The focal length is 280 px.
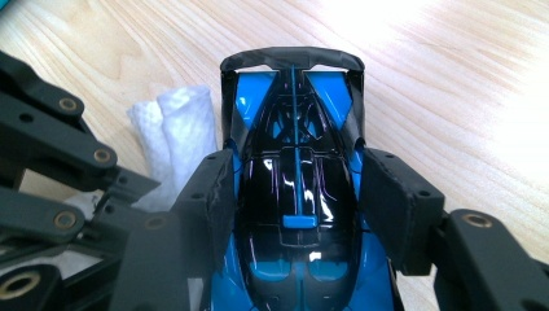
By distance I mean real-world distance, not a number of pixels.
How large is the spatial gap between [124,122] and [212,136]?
57mm

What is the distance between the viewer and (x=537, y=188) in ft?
0.439

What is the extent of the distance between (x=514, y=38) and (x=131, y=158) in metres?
0.255

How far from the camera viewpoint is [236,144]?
10.4 centimetres

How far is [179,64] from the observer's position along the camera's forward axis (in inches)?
7.17

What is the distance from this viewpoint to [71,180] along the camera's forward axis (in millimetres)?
99

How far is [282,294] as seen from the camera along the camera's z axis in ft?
0.261

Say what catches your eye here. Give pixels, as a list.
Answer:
- wipe (181, 127)

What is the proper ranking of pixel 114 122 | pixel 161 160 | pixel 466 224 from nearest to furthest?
pixel 466 224 → pixel 161 160 → pixel 114 122

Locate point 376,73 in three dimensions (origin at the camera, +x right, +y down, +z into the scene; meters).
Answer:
(0.064, -0.051, 0.175)

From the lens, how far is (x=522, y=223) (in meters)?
0.125

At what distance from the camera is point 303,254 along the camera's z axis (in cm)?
8.3

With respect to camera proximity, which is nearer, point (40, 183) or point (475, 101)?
point (40, 183)

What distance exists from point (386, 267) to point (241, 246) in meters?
0.043

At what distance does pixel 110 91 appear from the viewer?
171 mm

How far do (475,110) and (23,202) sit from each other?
204 mm

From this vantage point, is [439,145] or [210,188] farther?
[439,145]

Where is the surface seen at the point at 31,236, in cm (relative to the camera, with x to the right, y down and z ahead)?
(-6.5, 2.2, 7.5)
